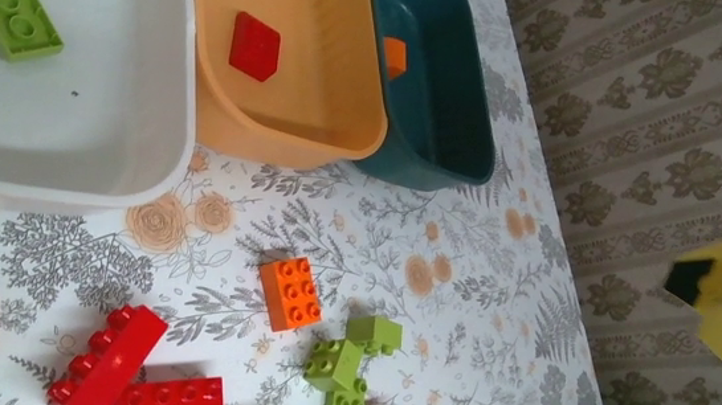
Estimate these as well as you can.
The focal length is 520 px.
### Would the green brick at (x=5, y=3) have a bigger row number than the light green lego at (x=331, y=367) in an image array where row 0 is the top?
no

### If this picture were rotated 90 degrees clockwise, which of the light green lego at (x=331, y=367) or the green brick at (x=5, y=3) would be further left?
the light green lego

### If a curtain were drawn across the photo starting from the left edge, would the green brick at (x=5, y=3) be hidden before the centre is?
yes

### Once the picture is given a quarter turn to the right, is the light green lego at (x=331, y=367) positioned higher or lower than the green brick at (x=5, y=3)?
lower

